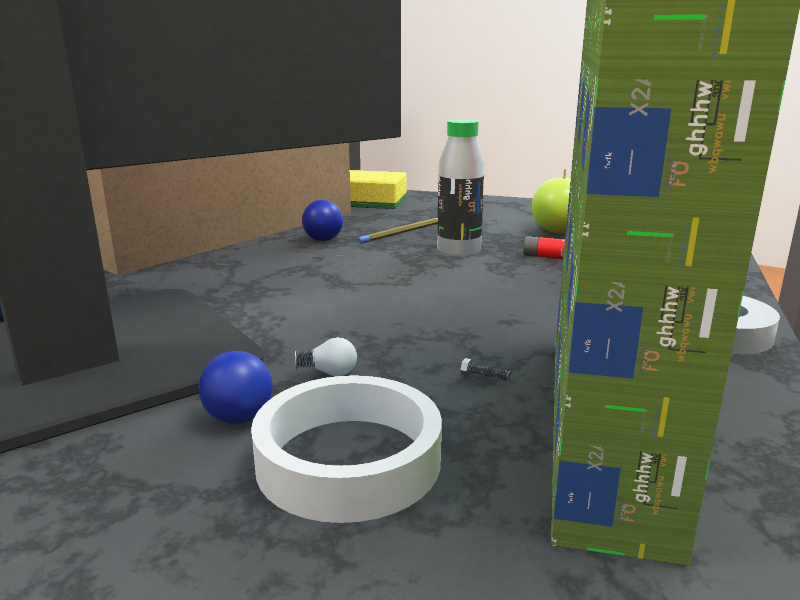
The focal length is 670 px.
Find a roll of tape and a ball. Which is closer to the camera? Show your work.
Roll of tape: at (347, 483), depth ~ 29.1 cm
Ball: at (322, 220), depth ~ 68.0 cm
Compare the depths: 29.1 < 68.0
Closer to the camera: roll of tape
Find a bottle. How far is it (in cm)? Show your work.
Location: (460, 190)
Endpoints: (458, 254), (463, 119)
Apparent size = sqrt((463 - 458)**2 + (254 - 119)**2) = 135 px
Real size ~ 12.8 cm
Distance = focal length * real size / apparent size = 670 * 12.8 / 135 = 63.5 cm
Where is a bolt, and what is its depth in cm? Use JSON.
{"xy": [482, 370], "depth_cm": 42.0}
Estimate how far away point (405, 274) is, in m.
0.607
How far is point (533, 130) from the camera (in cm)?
310.6
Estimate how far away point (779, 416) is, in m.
0.380
